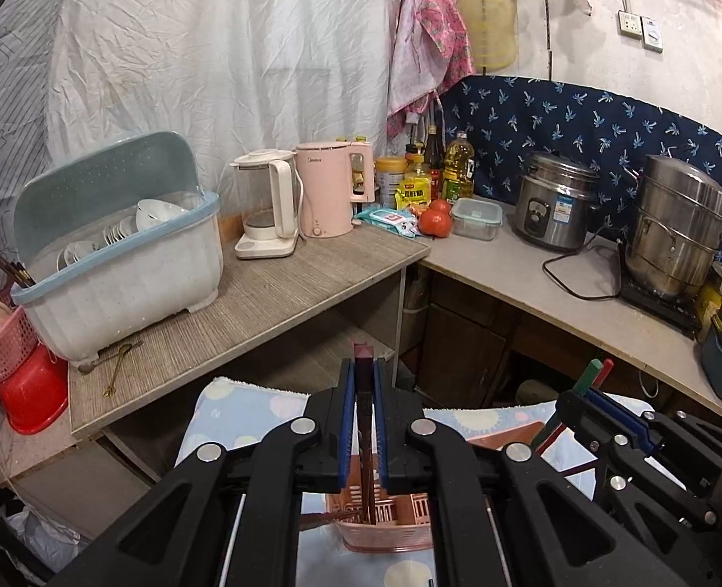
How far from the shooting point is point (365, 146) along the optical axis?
0.672m

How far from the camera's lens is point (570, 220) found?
2.247 feet

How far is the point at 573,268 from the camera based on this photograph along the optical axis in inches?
26.76

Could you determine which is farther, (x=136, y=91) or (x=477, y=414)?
(x=136, y=91)

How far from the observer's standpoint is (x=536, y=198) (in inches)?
28.10

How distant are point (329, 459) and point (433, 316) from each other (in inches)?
35.57

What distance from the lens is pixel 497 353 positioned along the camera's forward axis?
811mm

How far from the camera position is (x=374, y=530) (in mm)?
171

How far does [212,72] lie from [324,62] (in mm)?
363

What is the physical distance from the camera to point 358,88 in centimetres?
83.4

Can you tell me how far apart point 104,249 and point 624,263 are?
3.656ft

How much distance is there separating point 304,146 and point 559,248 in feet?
2.421

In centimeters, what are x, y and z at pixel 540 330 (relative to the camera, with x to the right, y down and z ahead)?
(42.5, 8.9, 63.6)

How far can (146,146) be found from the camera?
412 millimetres

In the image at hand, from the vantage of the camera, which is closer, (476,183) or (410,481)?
(410,481)

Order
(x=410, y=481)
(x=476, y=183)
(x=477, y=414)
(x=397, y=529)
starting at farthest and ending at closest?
(x=476, y=183), (x=477, y=414), (x=397, y=529), (x=410, y=481)

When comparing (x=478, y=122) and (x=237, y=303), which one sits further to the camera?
(x=478, y=122)

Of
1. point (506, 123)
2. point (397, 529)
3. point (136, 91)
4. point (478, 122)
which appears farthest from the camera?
point (478, 122)

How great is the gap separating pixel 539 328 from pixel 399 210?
518mm

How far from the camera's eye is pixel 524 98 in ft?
2.679

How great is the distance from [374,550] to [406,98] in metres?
1.206

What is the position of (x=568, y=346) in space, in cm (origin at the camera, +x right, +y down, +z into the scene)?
(48.1, 12.6, 58.8)

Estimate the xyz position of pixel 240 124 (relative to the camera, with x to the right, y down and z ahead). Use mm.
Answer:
(-297, -413, 631)
